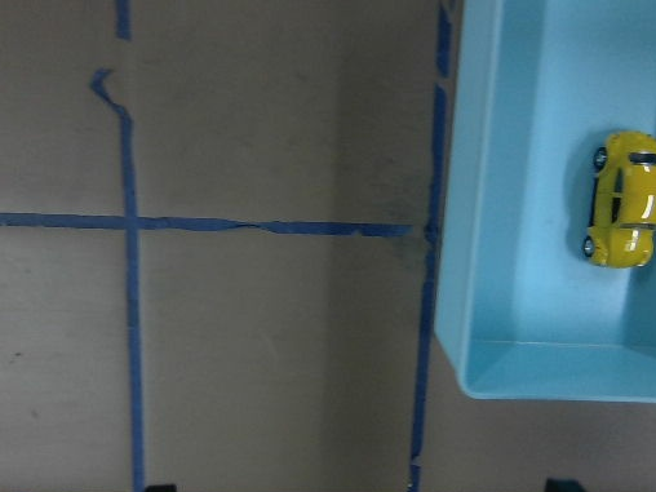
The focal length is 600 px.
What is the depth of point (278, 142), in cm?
46.3
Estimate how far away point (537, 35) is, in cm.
45.5
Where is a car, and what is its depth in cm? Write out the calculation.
Position in the image: (629, 200)
Opposite edges: (620, 268), (636, 131)
Size in pixels = sqrt((636 - 620)^2 + (268 - 131)^2) = 138 px
Actual size: about 10.6 cm
Distance from the camera = focal length * actual size / size in pixels = 600 * 10.6 / 138 = 46.1 cm
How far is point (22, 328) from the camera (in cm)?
48.1
